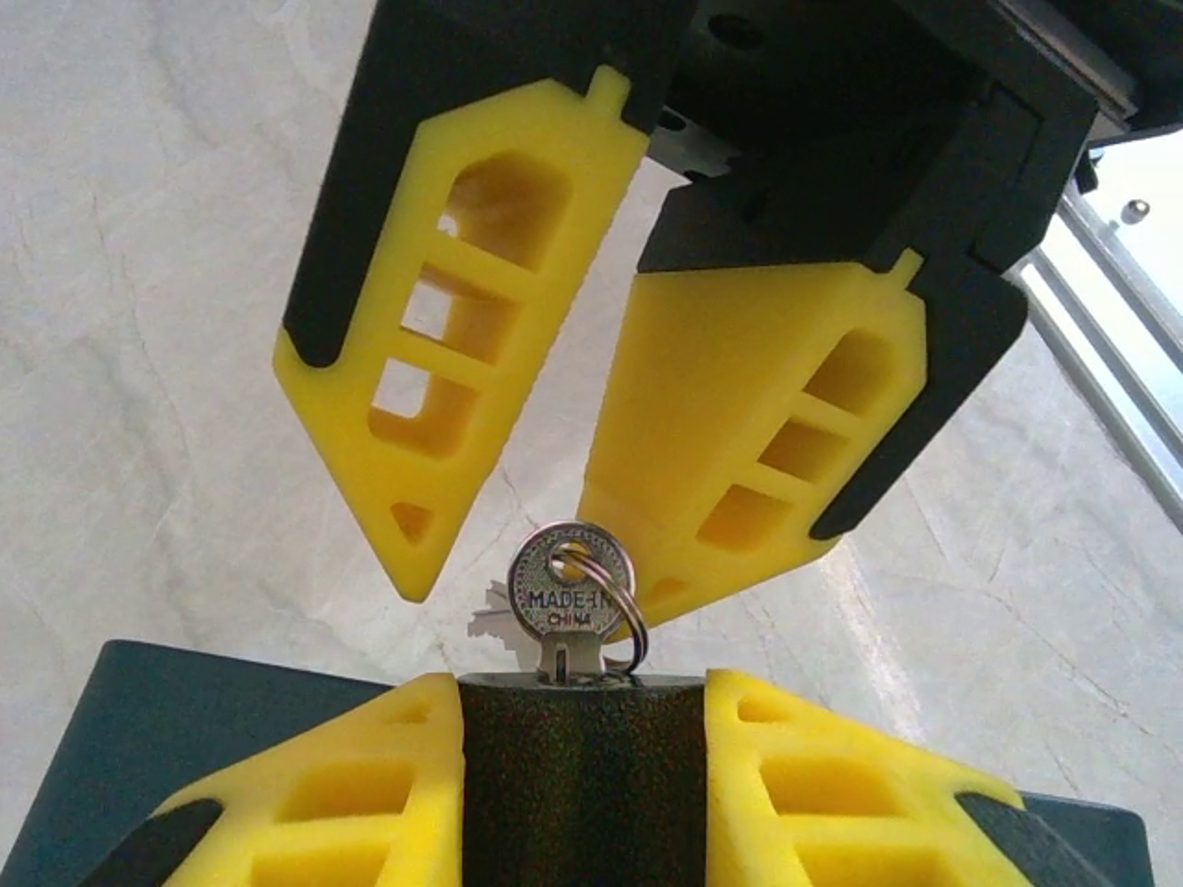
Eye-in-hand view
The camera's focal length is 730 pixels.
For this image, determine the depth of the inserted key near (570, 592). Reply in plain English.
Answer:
I'd estimate 9.4 cm.
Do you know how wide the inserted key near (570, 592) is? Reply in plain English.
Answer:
Close to 1.5 cm.
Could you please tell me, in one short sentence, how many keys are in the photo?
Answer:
There is one key in the photo.
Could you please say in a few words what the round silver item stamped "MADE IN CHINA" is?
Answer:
The head of a key
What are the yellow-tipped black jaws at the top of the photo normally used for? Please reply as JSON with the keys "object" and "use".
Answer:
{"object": "robot gripper", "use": "grasping and holding objects"}
